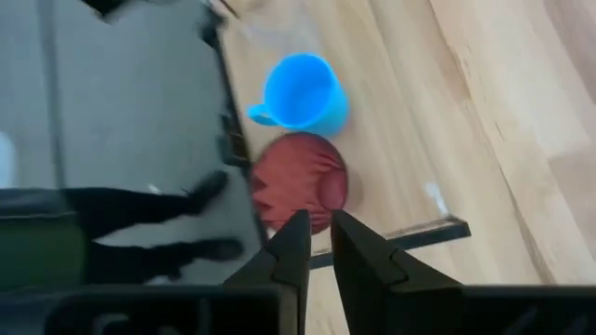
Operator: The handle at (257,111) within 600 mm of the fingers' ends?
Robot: Yep.
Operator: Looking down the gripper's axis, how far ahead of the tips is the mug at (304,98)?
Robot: 319 mm.
